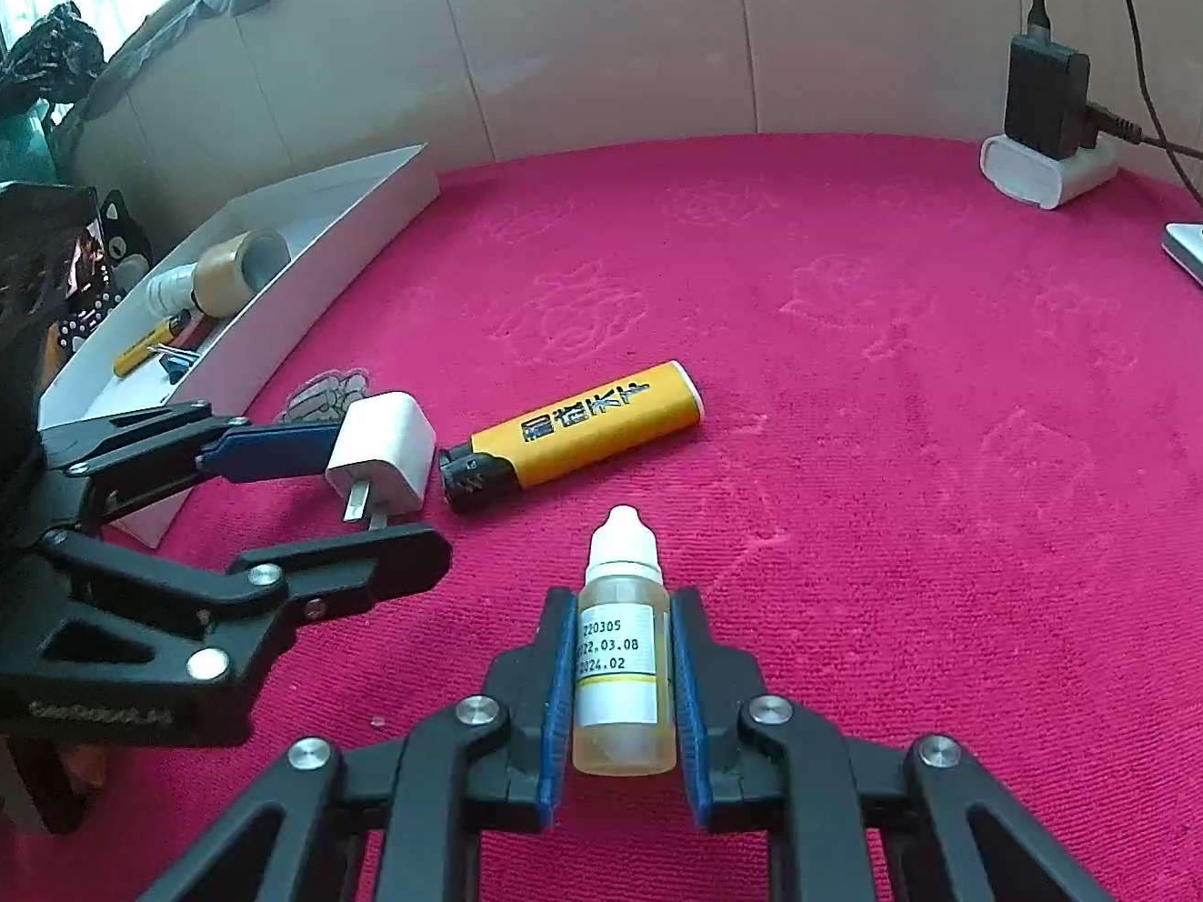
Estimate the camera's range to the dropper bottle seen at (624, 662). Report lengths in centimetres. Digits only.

10.3

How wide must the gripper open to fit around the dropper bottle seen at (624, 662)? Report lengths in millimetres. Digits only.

19

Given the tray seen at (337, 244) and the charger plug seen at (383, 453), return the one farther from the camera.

tray

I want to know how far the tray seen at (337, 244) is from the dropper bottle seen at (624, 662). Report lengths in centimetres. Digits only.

27.1

